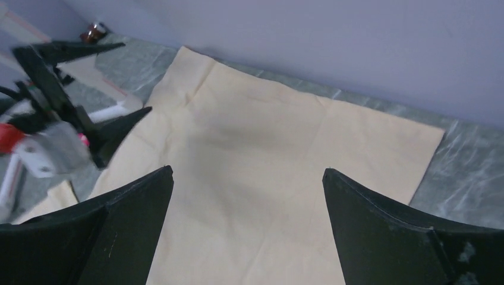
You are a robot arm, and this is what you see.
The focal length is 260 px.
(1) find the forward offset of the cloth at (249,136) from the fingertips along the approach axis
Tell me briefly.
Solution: 20.9 centimetres along the approach axis.
